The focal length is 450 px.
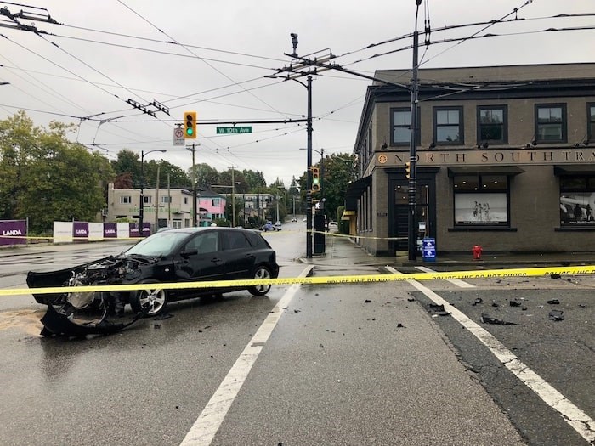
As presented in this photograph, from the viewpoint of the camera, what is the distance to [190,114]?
686 inches

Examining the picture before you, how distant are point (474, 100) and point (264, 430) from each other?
797 inches

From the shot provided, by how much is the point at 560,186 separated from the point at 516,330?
653 inches

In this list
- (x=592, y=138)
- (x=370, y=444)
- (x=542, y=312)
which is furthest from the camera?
(x=592, y=138)

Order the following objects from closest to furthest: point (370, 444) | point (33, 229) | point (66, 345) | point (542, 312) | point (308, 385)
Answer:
point (370, 444)
point (308, 385)
point (66, 345)
point (542, 312)
point (33, 229)

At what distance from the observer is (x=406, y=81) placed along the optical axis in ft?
68.8

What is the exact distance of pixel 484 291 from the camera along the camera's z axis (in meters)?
10.0

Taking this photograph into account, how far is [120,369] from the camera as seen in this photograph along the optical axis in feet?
16.5

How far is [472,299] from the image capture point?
9.08 metres

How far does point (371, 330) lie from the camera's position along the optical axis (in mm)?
6680

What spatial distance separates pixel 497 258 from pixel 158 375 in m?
16.7

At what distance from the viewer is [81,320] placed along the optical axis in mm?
6770

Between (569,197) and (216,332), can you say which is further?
(569,197)

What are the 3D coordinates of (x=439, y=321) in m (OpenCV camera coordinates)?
(2.27, 1.57, 7.22)

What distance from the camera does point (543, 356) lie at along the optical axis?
5398mm

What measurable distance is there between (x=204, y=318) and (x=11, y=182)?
5427cm

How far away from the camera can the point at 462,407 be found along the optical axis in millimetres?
3959

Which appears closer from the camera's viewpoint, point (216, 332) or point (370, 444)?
point (370, 444)

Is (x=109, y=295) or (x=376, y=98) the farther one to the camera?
(x=376, y=98)

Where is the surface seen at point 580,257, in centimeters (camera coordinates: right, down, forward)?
(1131, 139, 1806)

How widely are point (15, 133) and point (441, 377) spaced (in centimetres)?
5795

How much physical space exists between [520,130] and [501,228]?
4522mm

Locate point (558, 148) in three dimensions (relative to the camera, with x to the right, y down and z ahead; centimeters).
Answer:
(1163, -334, 2020)
